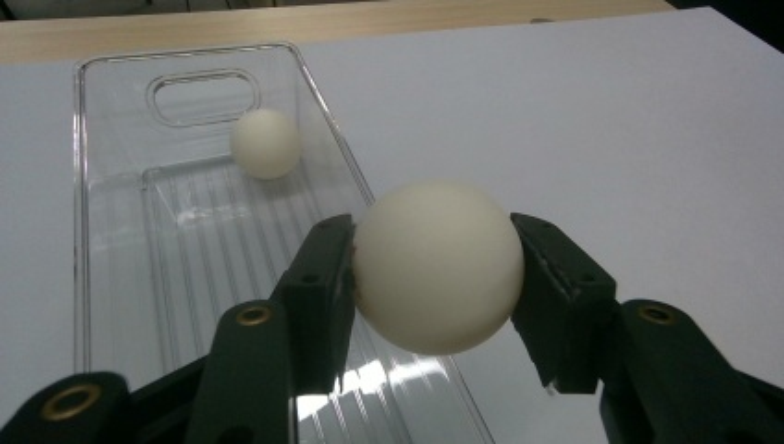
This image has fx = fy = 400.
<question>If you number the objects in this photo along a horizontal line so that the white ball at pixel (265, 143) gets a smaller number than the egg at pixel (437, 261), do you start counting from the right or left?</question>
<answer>left</answer>
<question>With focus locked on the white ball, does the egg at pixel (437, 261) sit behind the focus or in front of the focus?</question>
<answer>in front of the focus</answer>
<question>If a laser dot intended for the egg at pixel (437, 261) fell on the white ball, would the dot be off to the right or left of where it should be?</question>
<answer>left</answer>
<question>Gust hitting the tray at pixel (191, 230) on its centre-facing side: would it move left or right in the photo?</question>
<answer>left</answer>
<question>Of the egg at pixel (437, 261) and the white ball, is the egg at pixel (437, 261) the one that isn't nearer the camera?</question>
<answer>no</answer>
